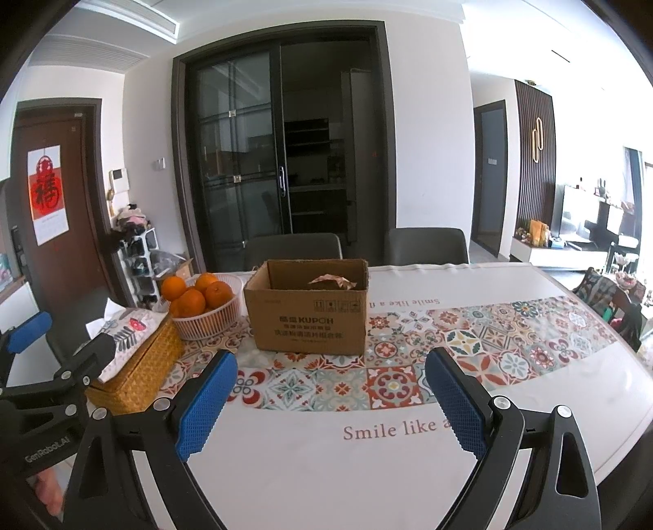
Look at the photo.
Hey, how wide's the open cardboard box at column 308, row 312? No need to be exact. Measured across, the open cardboard box at column 308, row 312 comes to 23 centimetres.
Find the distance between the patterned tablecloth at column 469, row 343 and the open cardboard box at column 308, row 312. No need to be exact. The distance from the patterned tablecloth at column 469, row 343 to the open cardboard box at column 308, row 312 is 36 centimetres.
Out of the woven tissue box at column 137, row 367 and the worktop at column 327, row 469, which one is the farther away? Looking at the woven tissue box at column 137, row 367 and the worktop at column 327, row 469, the one further back is the woven tissue box.
